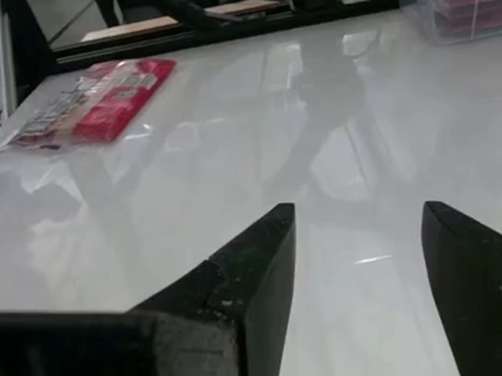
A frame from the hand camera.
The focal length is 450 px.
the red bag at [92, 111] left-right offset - 22 cm left
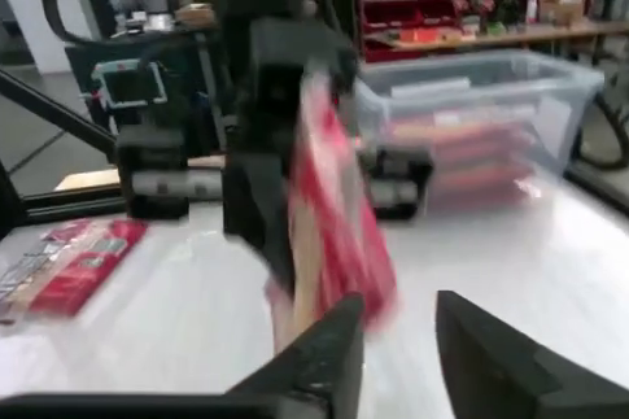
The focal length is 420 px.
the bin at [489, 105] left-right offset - 12 cm right
